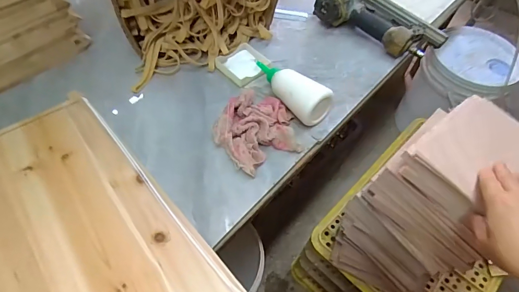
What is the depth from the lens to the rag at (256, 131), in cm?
52.9
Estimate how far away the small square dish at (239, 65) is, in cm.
61.9
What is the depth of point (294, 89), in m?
0.544
